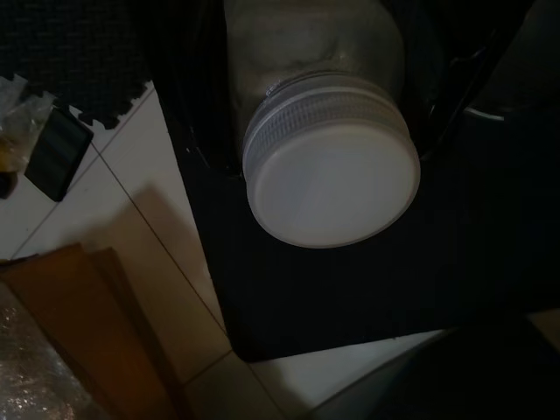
Q1. What is the distance between the camera and the spot at pixel x=35, y=204?
A1. approximately 97.8 cm

Q2. What is the distance between the camera and the spot at pixel x=186, y=397?
A2. approximately 85.4 cm

Q3. What is the distance between the camera and the spot at pixel x=15, y=324?
A3. approximately 54.0 cm

Q4. What is the distance between the camera and the spot at pixel x=94, y=107?
A4. approximately 82.8 cm

Q5. What is the distance between the camera and the spot at pixel x=431, y=323?
A5. approximately 65.9 cm

